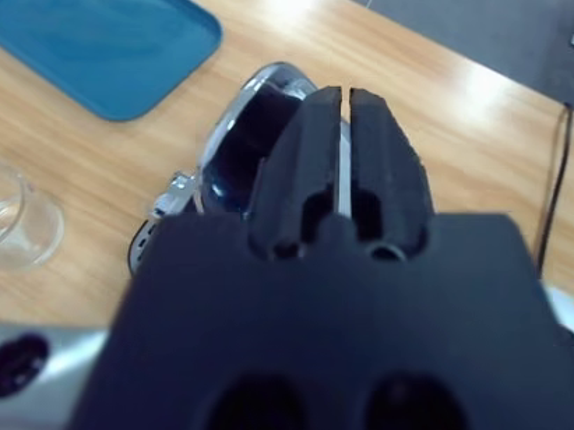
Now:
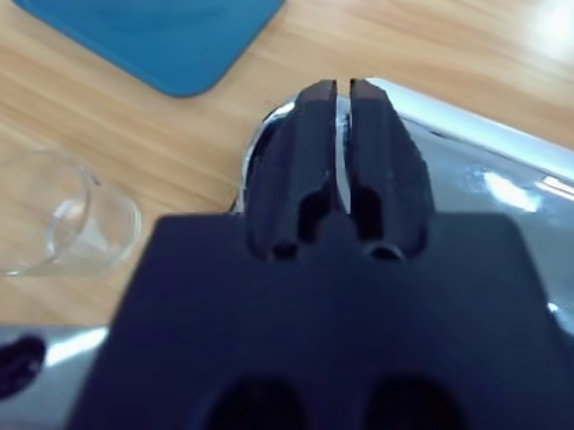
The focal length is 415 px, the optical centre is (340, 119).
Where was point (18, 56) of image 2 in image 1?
out of view
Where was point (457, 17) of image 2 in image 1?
[361, 77]
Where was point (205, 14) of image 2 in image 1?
[146, 51]
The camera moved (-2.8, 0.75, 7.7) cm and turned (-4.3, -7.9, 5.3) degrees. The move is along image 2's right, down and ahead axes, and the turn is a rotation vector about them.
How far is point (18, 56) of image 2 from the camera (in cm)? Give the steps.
Same point in image 1: out of view, so can't triangulate
Estimated depth ≈ 35.6 cm
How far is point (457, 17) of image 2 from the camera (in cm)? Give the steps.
Same point in image 1: (361, 77)
Lens distortion: small
Corrected for the turn = (361, 77) rotated by (4.3, 7.9, -5.3) degrees = (414, 40)
Shift in x = 414 - 457 = -43 px
Pixels from centre = 414 - 340 = 74 px
Depth = (focal length · move right - pixels from centre · move ahead) / shift = (415 · (-2.8) - 74 · 7.7) / (-43) = (-1162 - 569.8) / (-43) = -1731.8 / (-43) = 40.3 cm
